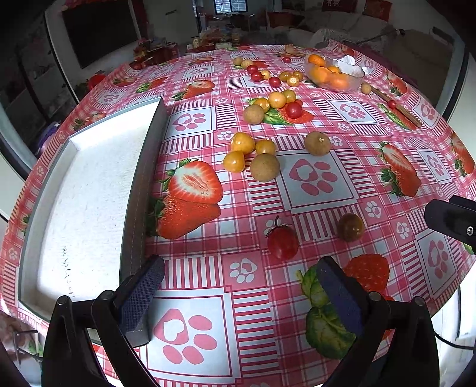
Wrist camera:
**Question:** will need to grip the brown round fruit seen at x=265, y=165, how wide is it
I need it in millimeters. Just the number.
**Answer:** 26

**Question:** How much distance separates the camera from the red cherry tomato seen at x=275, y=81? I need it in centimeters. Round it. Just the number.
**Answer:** 26

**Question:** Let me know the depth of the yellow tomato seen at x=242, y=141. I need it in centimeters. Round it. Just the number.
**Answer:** 17

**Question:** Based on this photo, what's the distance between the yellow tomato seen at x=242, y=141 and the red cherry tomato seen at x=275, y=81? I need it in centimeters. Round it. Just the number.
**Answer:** 18

